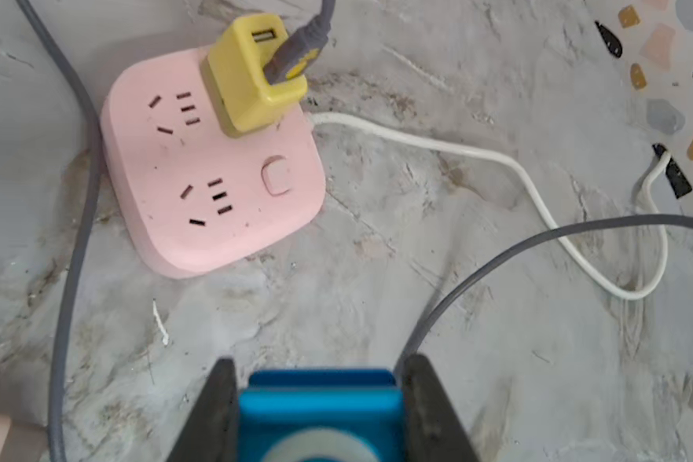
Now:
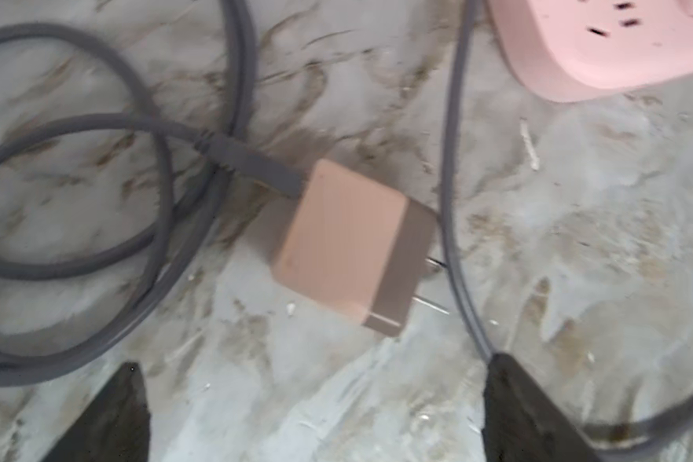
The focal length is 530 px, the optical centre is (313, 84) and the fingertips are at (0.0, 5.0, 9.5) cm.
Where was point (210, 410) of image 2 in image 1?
out of view
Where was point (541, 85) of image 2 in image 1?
[162, 269]
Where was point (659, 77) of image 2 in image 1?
[255, 248]
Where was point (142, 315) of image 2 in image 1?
out of view
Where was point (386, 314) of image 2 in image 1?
out of view
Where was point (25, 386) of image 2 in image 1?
out of view
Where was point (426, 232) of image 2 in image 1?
[32, 454]
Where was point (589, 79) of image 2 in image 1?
[190, 265]
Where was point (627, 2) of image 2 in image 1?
[221, 193]
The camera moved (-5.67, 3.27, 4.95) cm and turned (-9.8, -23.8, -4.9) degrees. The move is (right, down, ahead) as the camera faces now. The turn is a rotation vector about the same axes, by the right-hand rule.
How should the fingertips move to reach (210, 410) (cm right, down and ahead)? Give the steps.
Same point in image 1: out of view, so can't triangulate
Estimated depth ≈ 17.5 cm
Right of the camera ≈ -3.4 cm
Down from the camera ≈ 10.0 cm
From the fingertips = (right, down, depth) - fingertips = (-3.4, 10.0, 17.5) - (0.0, 5.0, 9.5) = (-3.4, 5.0, 8.0) cm
Would closing now pinch that exact spot? no
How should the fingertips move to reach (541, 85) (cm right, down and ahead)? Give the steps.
Same point in image 1: (162, 269)
Lens distortion: small
Without the rotation = (162, 269) rotated by (9.8, 23.8, 4.9) degrees = (378, 164)
Parallax in x = 378 - 541 = -163 px
Pixels from centre = 378 - 313 = 65 px
Depth = (focal length * move right - pixels from centre * move ahead) / parallax = (530 * (-5.67) - 65 * 4.95) / (-163) = (-3005.1 - 321.75) / (-163) = -3326.85 / (-163) = 20.4 cm
Right of the camera = (x - centre x) * depth / focal length = (541 - 313) * 20.4 / 530 = 8.8 cm
Down from the camera = (y - centre y) * depth / focal length = (85 - 84) * 20.4 / 530 = 0.0 cm
From the fingertips = (right, down, depth) - fingertips = (8.8, 0.0, 20.4) - (0.0, 5.0, 9.5) = (8.8, -5.0, 10.9) cm
Would closing now pinch that exact spot? no
